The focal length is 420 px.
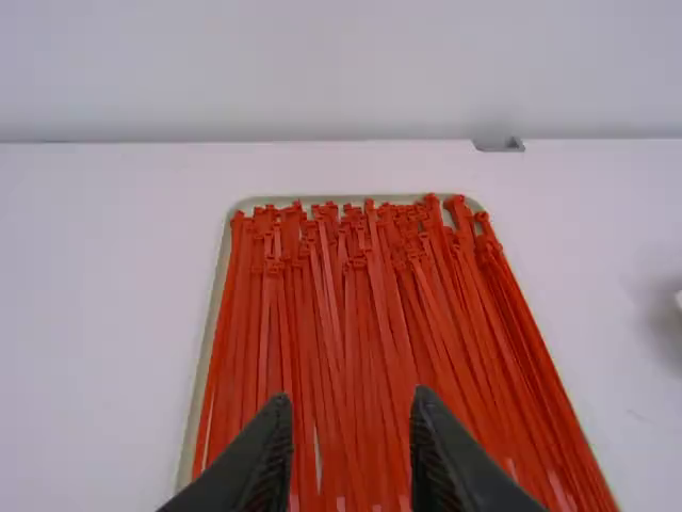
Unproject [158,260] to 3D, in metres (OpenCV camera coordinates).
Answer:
(-0.175, 0.001, 0.377)

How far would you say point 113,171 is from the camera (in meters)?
0.469

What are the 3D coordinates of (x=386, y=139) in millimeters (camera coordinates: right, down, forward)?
(49, -164, 566)

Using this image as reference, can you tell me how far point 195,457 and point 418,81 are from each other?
46.7cm

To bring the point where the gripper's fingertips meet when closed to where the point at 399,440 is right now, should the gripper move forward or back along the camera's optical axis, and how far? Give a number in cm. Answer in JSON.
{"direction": "forward", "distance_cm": 17.4}

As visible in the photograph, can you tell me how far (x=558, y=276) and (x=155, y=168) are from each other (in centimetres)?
44.6

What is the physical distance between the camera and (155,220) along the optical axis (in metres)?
0.415

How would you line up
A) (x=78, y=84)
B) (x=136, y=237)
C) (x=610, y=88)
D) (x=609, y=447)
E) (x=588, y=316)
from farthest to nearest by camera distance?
(x=610, y=88)
(x=78, y=84)
(x=136, y=237)
(x=588, y=316)
(x=609, y=447)

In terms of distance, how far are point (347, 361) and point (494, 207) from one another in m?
0.254

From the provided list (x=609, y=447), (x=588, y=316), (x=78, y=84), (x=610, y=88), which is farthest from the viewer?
(x=610, y=88)

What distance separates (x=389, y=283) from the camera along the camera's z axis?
13.99 inches

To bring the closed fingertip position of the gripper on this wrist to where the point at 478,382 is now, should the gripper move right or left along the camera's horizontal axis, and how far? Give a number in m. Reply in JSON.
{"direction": "right", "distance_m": 0.091}

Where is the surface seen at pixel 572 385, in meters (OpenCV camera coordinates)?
(0.167, 0.094, 0.310)

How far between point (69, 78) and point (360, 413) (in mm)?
495

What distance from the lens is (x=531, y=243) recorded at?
41.6 centimetres

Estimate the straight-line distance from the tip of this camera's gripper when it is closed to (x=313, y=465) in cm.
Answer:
19.0

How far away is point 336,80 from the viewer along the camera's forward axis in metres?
0.506

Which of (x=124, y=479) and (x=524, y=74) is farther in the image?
(x=524, y=74)

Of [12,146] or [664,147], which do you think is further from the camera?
[664,147]

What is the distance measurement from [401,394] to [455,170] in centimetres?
30.6

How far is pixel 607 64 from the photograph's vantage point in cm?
52.0

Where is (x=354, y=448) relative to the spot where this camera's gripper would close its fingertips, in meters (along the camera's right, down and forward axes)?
(0.002, 0.087, 0.172)

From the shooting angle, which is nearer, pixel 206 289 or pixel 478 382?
pixel 478 382

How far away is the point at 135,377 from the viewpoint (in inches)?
11.77

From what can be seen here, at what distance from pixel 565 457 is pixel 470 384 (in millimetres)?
71

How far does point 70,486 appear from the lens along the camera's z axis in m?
0.249

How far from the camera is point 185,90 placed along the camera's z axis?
0.497 metres
